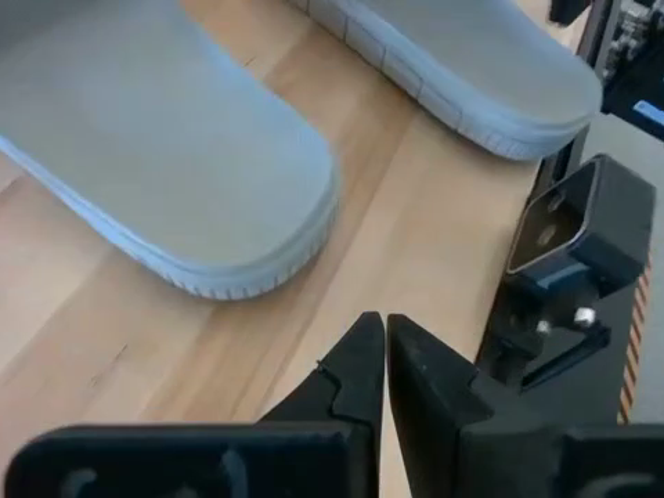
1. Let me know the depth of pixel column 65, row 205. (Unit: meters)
That's 0.175 meters.
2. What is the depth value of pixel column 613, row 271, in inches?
6.0 inches, roughly.
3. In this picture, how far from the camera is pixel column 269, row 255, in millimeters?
Looks like 162 millimeters.
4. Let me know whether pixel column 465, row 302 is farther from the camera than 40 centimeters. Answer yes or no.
no
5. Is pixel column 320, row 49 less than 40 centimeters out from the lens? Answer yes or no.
yes
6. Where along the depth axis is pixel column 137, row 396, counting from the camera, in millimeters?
156 millimeters.
